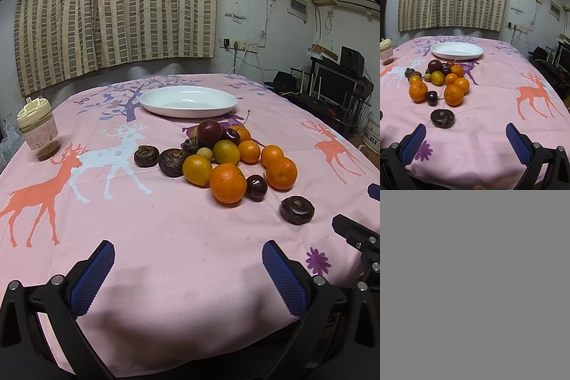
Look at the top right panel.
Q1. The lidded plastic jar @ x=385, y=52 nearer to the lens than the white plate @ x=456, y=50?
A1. yes

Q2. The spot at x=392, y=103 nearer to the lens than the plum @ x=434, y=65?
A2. yes

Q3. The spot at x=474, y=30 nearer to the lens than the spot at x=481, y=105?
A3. no

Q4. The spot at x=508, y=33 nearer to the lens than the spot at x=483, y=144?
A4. no

